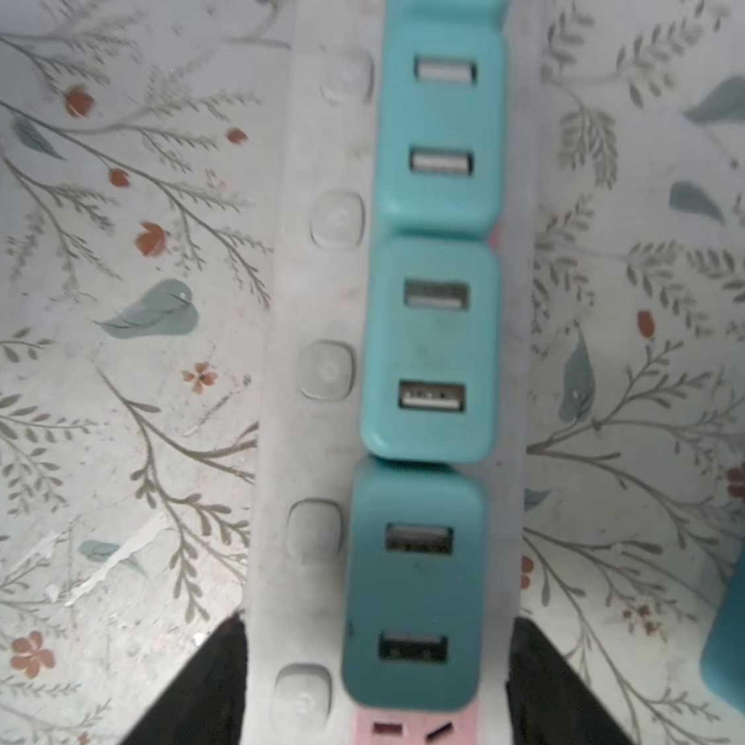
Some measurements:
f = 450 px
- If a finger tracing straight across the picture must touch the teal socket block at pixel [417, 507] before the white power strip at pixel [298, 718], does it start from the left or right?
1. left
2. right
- 2
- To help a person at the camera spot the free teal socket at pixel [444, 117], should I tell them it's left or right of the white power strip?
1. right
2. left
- 1
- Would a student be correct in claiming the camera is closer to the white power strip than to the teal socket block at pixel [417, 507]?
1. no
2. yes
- 1
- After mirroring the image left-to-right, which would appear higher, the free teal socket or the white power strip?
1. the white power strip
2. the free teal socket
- 2
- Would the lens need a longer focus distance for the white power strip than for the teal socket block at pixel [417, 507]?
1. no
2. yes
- 2
